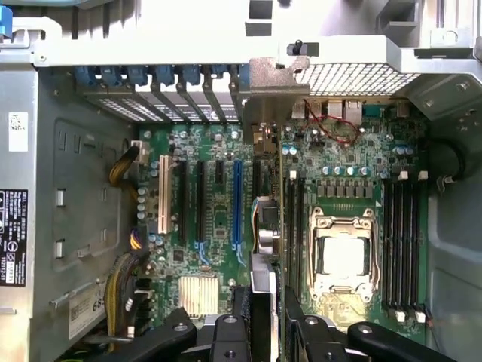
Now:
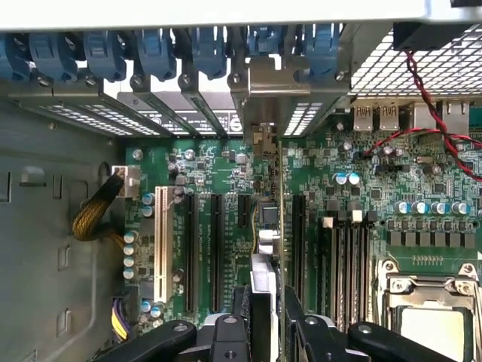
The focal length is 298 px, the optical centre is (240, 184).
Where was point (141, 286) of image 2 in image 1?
[149, 225]
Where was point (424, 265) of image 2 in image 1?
[340, 210]
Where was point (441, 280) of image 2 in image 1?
[351, 219]
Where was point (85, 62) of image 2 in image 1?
[126, 76]
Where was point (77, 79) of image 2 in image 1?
[121, 85]
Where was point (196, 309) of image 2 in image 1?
[186, 240]
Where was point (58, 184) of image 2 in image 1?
[101, 148]
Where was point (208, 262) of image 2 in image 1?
[195, 208]
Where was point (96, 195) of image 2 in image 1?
[122, 157]
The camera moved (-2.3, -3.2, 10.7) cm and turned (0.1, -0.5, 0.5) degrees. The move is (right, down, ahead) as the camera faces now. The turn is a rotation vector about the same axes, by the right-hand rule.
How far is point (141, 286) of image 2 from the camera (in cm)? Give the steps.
Match in image 1: (149, 225)
Lens distortion: small
Corrected for the turn = (149, 225) rotated by (-0.1, 0.5, -0.5) degrees = (152, 226)
Shift in y = 226 - 286 = -60 px
Pixels from centre = 226 - 184 = 42 px
Depth = (focal length * move down - pixels from centre * move ahead) / shift = (298 * (-3.2) - 42 * 10.7) / (-60) = (-953.6 - 449.4) / (-60) = -1403 / (-60) = 23.4 cm
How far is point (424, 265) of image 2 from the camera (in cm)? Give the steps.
Match in image 1: (340, 210)
Lens distortion: small
Corrected for the turn = (340, 210) rotated by (-0.1, 0.5, -0.5) degrees = (343, 210)
Shift in x = 343 - 424 = -81 px
Pixels from centre = 343 - 240 = 103 px
Depth = (focal length * move right - pixels from centre * move ahead) / shift = (298 * (-2.3) - 103 * 10.7) / (-81) = (-685.4 - 1102.1) / (-81) = -1787.5 / (-81) = 22.1 cm
